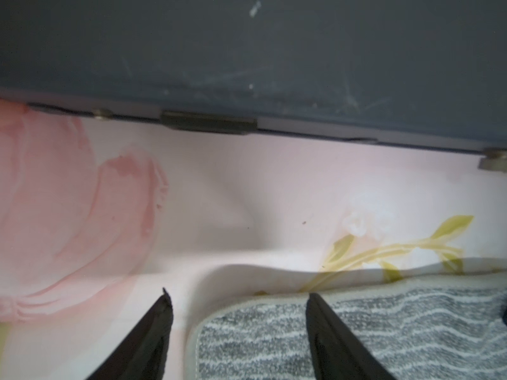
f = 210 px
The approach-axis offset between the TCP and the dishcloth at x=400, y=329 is 2.4 cm.
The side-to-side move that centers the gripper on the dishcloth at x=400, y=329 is 10.7 cm to the right.
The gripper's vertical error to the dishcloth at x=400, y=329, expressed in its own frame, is 5.7 cm down.
